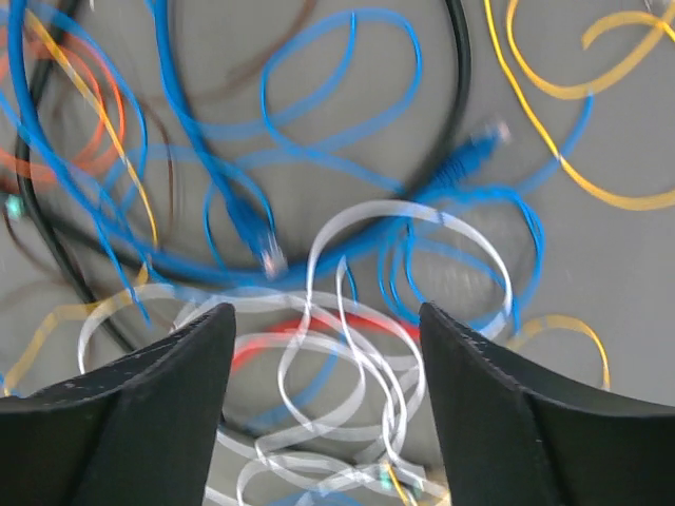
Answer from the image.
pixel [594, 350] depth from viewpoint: 22.5 centimetres
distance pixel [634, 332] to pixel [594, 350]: 2.3 centimetres
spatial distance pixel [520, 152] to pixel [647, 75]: 7.0 centimetres
